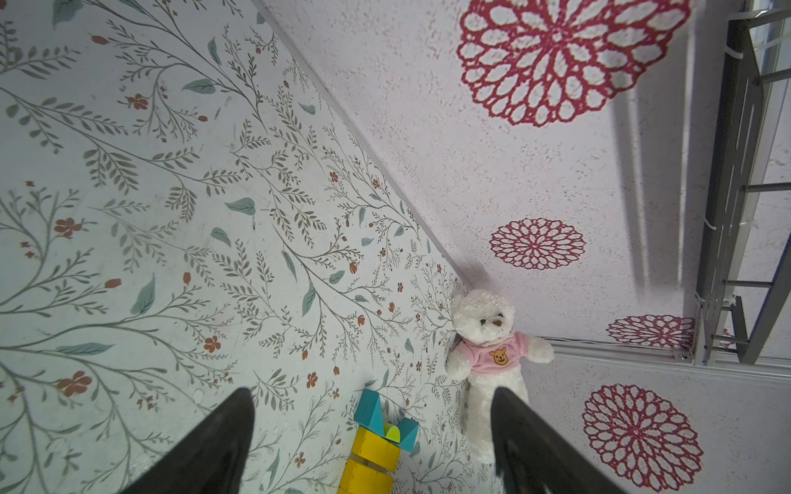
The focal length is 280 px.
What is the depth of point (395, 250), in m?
0.495
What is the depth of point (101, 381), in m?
0.212
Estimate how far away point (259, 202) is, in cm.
32.2
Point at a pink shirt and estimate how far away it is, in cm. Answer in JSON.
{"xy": [492, 359], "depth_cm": 57.3}
